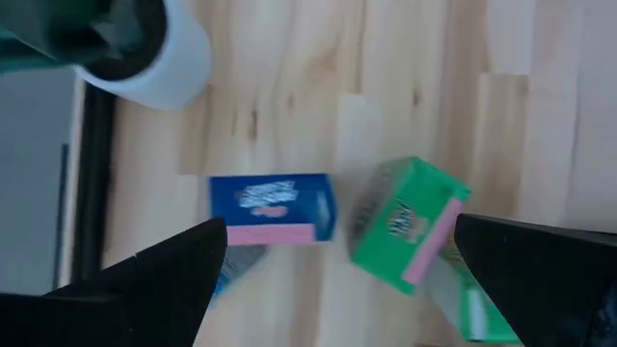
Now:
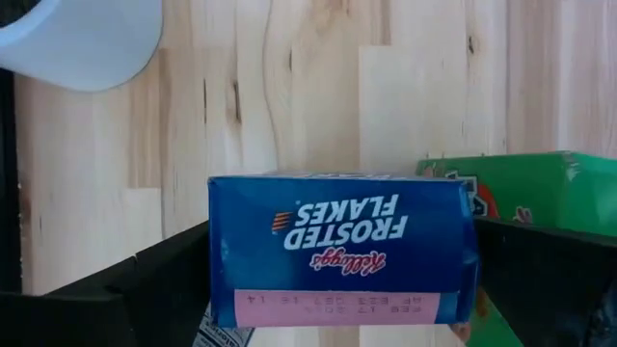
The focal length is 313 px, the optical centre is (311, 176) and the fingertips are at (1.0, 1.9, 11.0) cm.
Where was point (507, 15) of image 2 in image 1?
[442, 82]
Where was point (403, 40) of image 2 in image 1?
[370, 91]
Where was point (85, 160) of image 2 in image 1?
[153, 154]
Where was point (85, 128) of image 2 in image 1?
[155, 134]
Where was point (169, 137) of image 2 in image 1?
[208, 143]
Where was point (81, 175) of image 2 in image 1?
[150, 164]
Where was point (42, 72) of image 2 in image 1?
[139, 99]
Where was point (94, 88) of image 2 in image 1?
[164, 108]
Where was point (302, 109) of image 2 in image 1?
[297, 131]
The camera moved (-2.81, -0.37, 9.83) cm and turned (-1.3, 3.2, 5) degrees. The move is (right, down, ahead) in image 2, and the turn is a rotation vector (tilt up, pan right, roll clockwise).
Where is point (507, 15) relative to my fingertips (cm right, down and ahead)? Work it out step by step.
Match in image 1: (442, 82)
Lens distortion: small
Without the rotation = (442, 82) rotated by (1.3, -3.2, -5) degrees = (414, 66)
Disparity in x = 414 - 507 = -93 px
Pixels from centre = 414 - 311 = 103 px
Depth = (focal length × move right - pixels from centre × move ahead) / disparity = (313 × (-2.81) - 103 × 9.83) / (-93) = (-879.53 - 1012.49) / (-93) = -1892.02 / (-93) = 20.3 cm
Right of the camera ≈ 12.9 cm
Down from the camera ≈ -10.5 cm
Offset = (right, down, depth) - fingertips = (12.9, -10.5, 20.3) - (1.0, 1.9, 11.0) = (11.9, -12.4, 9.3) cm
Between the fingers? no
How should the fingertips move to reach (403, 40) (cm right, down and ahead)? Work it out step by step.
Match in image 1: (370, 91)
Lens distortion: small
Without the rotation = (370, 91) rotated by (1.3, -3.2, -5) degrees = (345, 80)
Disparity in x = 345 - 403 = -58 px
Pixels from centre = 345 - 311 = 34 px
Depth = (focal length × move right - pixels from centre × move ahead) / disparity = (313 × (-2.81) - 34 × 9.83) / (-58) = (-879.53 - 334.22) / (-58) = -1213.75 / (-58) = 20.9 cm
Right of the camera = (x - centre x) × depth / focal length = (403 - 311) × 20.9 / 313 = 6.1 cm
Down from the camera = (y - centre y) × depth / focal length = (40 - 176) × 20.9 / 313 = -9.1 cm
Offset = (right, down, depth) - fingertips = (6.1, -9.1, 20.9) - (1.0, 1.9, 11.0) = (5.1, -11.0, 9.9) cm
Between the fingers? no
